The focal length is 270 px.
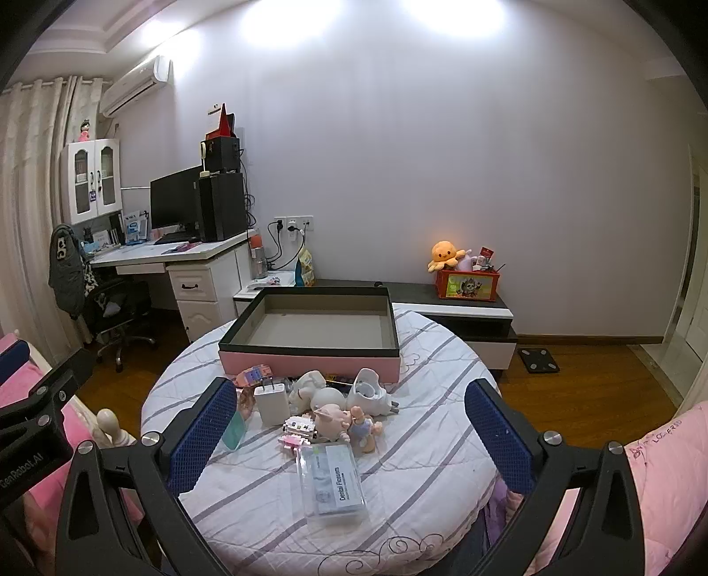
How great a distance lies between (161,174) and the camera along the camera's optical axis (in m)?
1.560

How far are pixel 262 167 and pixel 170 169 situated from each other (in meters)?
0.823

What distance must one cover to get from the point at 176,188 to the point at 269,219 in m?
0.710

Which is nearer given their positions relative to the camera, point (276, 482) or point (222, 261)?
point (276, 482)

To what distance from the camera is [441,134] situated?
4.050ft

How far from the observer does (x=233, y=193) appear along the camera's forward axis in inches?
54.07

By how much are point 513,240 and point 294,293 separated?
55.87 inches

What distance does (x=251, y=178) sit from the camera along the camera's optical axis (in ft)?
4.913

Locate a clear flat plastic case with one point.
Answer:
[332,483]

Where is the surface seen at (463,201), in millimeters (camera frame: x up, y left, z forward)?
(580, -650, 1372)

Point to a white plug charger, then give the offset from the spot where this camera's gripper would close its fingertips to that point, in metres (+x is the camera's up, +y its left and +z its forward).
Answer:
(271, 401), offset (-0.085, 0.098, 0.189)

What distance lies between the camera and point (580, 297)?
1.433m

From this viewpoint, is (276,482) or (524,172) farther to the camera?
(524,172)

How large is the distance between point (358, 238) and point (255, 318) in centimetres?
112.8

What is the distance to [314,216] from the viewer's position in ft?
5.088

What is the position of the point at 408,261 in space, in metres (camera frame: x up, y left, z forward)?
(0.252, -0.350, 1.568)

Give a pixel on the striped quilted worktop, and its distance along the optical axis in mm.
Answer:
(424, 443), 288 mm

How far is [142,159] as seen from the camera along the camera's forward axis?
152.0 cm

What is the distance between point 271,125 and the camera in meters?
1.338

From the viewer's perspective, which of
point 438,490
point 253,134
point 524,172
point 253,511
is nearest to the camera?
point 253,511
